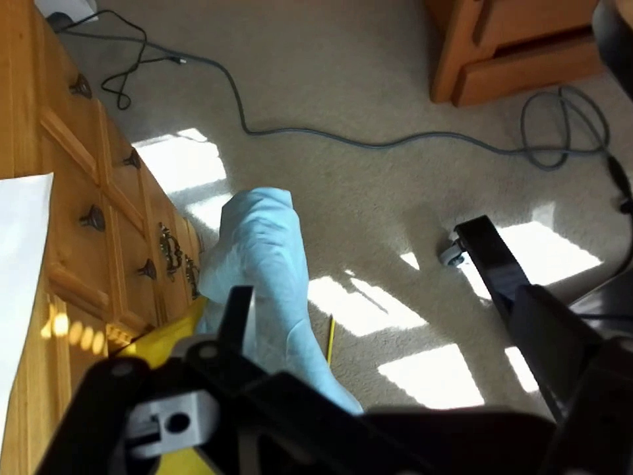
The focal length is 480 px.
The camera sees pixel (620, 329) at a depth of 72 centimetres.
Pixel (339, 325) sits 109 centimetres from the camera.
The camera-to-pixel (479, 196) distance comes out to 119 centimetres.
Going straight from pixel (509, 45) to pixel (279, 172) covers 65 centimetres.
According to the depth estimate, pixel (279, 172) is 127 centimetres from the camera.
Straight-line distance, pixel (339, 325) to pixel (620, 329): 54 centimetres.
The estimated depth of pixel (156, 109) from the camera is 136 centimetres.
